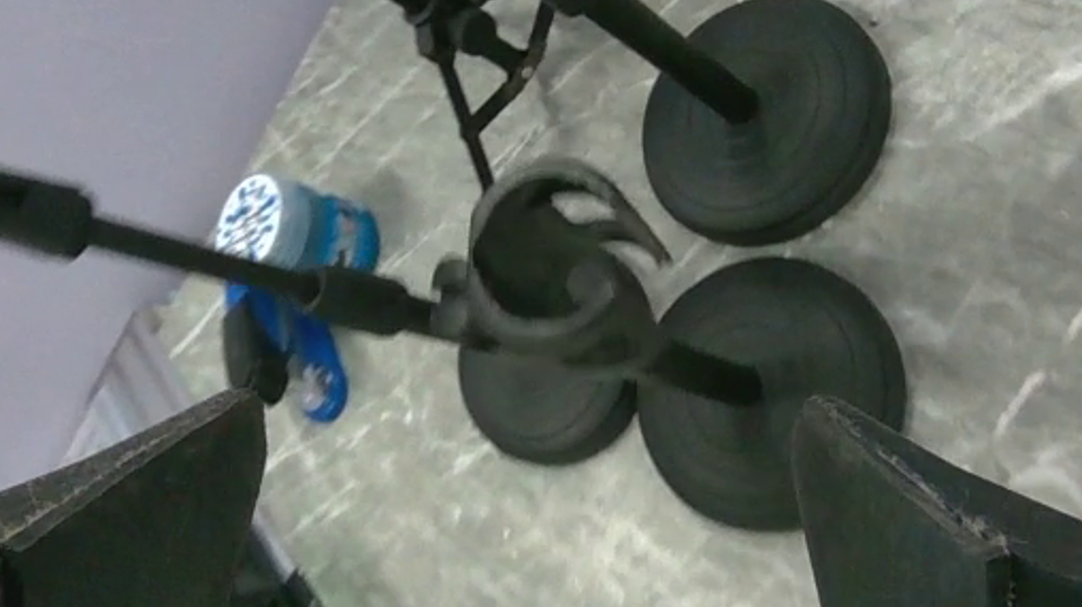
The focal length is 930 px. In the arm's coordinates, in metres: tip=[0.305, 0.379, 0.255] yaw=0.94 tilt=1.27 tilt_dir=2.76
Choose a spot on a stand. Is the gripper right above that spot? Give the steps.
Stand: at (769, 339)
Spot straight below the gripper: (964, 511)
Gap right in the picture ≈ -0.060 m
Gap up in the picture ≈ 0.068 m
Picture right, in the arm's axes = (cos(yaw), sin(yaw)) = (cos(0.94), sin(0.94)) = (0.590, 0.808)
Picture up, in the arm's axes = (-sin(yaw), cos(yaw)) = (-0.808, 0.590)
Move = gap right × picture right + gap up × picture up = -0.060 × (0.590, 0.808) + 0.068 × (-0.808, 0.590) = (-0.090, -0.008) m
Target = tip + move = (0.305, 0.379) + (-0.090, -0.008) = (0.215, 0.371) m
Length of the move = √((-0.090)² + (-0.008)²) = 0.090 m
Lined up (within 0.02 m)? 0.090 ≥ 0.02, so no
